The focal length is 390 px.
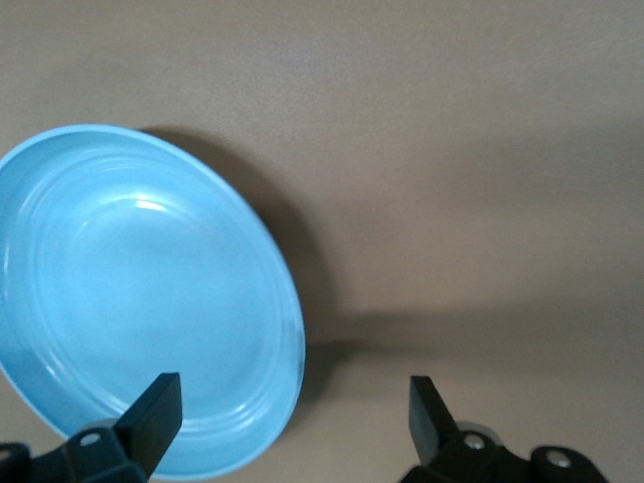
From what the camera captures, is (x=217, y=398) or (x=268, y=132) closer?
(x=268, y=132)

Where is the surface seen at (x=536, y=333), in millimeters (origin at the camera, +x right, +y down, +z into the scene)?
(96, 41, 175)

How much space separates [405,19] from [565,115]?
74mm

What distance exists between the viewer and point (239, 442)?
212 mm

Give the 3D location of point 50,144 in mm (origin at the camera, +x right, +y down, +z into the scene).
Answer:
(-138, -50, 194)

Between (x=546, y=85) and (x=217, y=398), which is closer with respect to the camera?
(x=546, y=85)

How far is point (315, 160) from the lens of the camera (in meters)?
0.179

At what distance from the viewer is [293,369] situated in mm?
191

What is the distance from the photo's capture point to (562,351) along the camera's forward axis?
17.5cm

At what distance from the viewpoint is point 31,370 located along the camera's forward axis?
0.238m

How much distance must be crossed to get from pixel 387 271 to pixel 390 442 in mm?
98

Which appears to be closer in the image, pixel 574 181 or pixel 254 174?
pixel 574 181

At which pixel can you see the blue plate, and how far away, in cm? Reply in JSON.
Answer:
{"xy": [141, 301], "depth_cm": 21.8}

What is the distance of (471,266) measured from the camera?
6.87 inches

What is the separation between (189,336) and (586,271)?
19.7cm

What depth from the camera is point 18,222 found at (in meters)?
0.219

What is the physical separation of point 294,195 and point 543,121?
109mm

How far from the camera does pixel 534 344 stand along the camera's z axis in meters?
0.177
